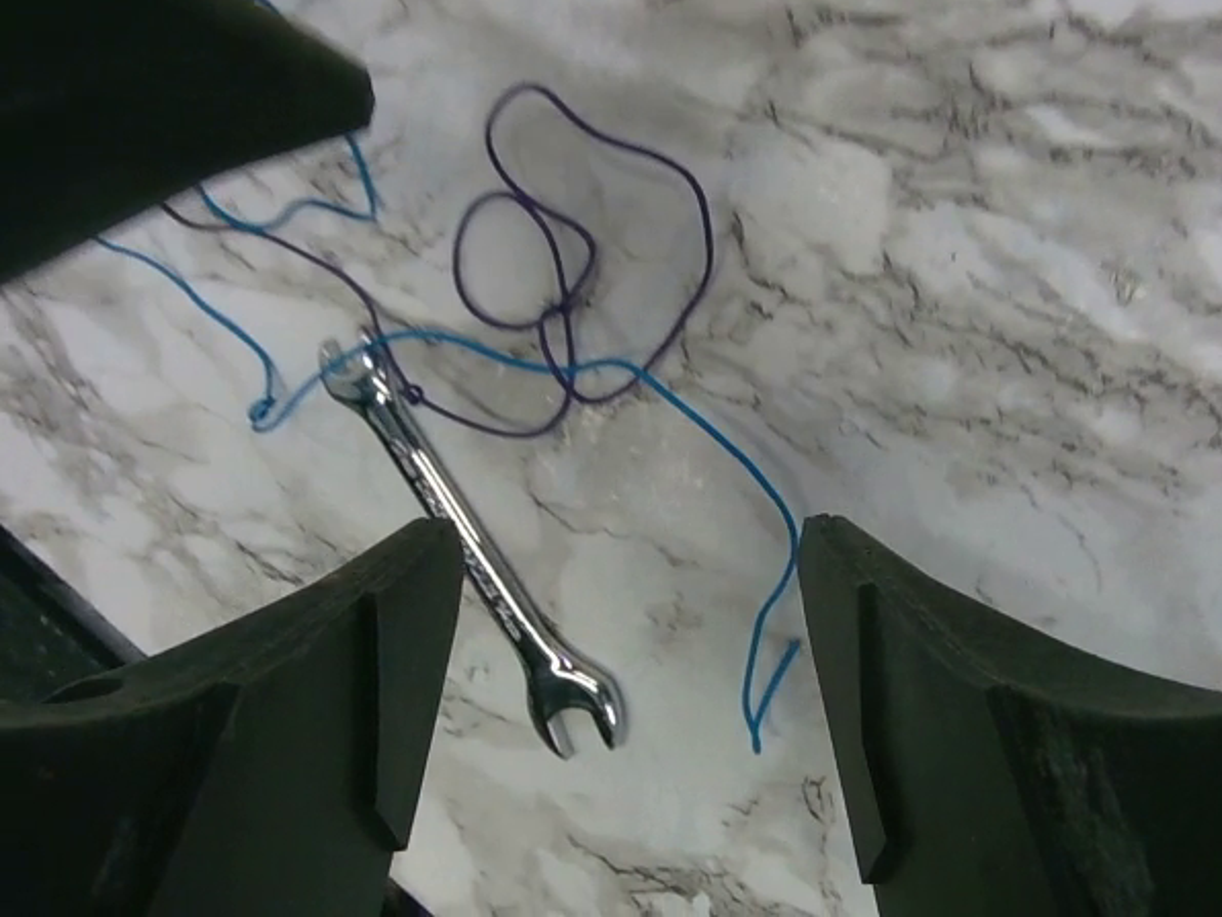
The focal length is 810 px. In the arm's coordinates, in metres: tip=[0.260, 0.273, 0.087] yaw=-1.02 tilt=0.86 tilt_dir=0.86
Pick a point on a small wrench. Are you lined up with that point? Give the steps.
Small wrench: pixel (562, 680)
Spot straight below the gripper: (729, 485)
Gap right in the picture ~ -0.051 m
Gap up in the picture ~ -0.059 m
Picture right, in the arm's axes = (cos(yaw), sin(yaw)) = (cos(-1.02), sin(-1.02)) = (0.523, -0.852)
Picture up, in the arm's axes = (-sin(yaw), cos(yaw)) = (0.852, 0.523)
Move = gap right * picture right + gap up * picture up = -0.051 * (0.523, -0.852) + (-0.059) * (0.852, 0.523) = (-0.077, 0.013) m
Target = tip + move = (0.260, 0.273) + (-0.077, 0.013) = (0.183, 0.286) m
Distance to move = sqrt((-0.077)**2 + 0.013**2) = 0.078 m
Lined up (within 0.02 m)? 0.078 >= 0.02, so no
